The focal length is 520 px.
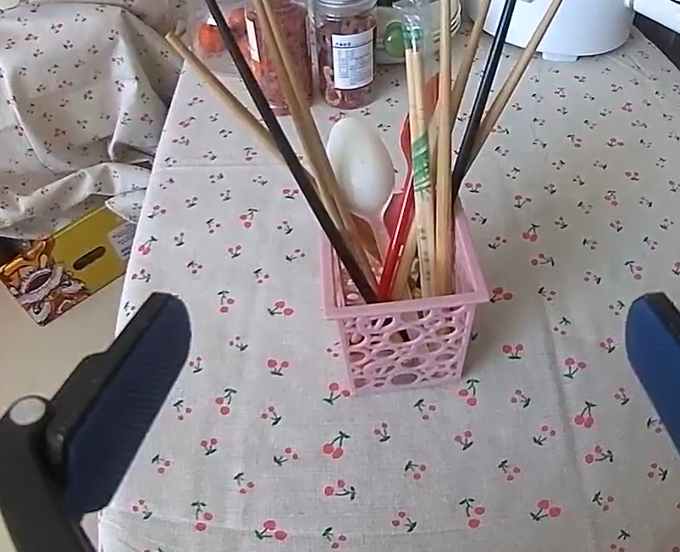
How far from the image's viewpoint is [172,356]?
0.349ft

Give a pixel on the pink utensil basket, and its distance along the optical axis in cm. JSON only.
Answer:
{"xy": [406, 335], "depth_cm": 26.6}

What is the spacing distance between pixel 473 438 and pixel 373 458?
59 millimetres

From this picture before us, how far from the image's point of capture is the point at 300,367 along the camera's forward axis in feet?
1.096

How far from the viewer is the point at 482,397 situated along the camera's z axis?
0.308m

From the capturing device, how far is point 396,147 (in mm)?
446

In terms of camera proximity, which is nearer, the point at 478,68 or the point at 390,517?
the point at 390,517

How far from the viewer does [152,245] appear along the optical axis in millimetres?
399

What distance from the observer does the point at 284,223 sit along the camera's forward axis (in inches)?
15.96

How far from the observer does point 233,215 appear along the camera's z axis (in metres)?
0.412

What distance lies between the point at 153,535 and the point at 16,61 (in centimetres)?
53.1

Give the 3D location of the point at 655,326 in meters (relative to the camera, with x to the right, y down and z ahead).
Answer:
(0.062, 0.013, 0.092)

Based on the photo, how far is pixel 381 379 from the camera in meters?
0.305

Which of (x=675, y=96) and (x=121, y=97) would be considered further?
(x=121, y=97)

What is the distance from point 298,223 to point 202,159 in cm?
12.1

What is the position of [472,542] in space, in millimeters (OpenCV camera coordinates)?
(66, 151, 256)

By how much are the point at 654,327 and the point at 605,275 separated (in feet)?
0.944

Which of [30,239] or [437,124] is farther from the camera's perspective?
[30,239]
